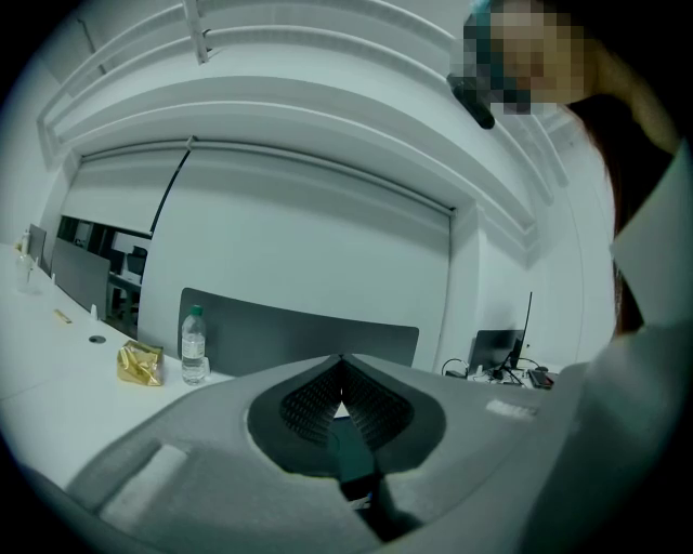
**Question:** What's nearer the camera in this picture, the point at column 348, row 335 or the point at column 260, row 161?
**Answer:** The point at column 348, row 335.

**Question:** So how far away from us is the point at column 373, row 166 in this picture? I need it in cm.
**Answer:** Approximately 82.0 cm.

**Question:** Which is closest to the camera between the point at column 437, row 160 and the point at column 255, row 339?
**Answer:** The point at column 255, row 339.

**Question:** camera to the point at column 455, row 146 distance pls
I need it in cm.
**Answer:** Approximately 71.6 cm.

